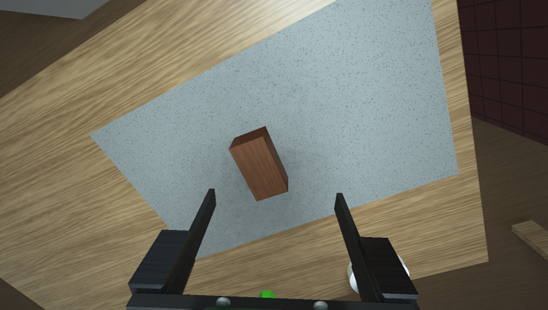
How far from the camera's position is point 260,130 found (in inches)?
10.53

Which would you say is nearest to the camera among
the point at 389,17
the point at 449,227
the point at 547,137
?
the point at 389,17

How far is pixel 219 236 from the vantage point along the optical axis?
1.182 feet

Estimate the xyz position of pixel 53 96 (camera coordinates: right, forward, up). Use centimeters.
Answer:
(-26.2, 27.4, 7.0)

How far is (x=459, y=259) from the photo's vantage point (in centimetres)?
36.0

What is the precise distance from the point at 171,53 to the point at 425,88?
277 mm

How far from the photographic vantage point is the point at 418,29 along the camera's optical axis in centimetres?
22.7

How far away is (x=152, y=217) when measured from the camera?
0.350m

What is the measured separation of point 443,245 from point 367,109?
25.5cm

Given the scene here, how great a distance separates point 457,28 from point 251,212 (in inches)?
12.46

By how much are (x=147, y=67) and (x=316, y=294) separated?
437mm

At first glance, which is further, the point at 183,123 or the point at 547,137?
the point at 547,137

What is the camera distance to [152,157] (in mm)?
304

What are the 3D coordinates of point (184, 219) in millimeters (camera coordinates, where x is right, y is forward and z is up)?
(-135, 349, -98)

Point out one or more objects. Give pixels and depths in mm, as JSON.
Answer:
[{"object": "block", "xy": [260, 164], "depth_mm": 261}]

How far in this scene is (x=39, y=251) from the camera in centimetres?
39.5

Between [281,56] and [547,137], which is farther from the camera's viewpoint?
[547,137]

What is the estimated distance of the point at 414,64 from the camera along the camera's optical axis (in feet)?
0.791
